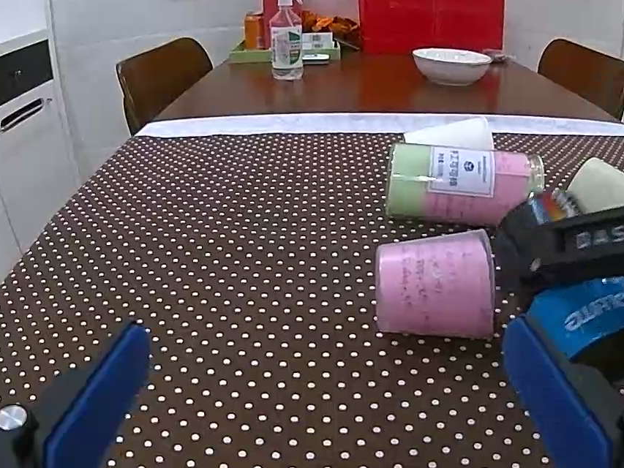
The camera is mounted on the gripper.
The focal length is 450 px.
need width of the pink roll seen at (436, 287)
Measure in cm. 6.8
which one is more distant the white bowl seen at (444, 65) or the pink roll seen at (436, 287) white bowl
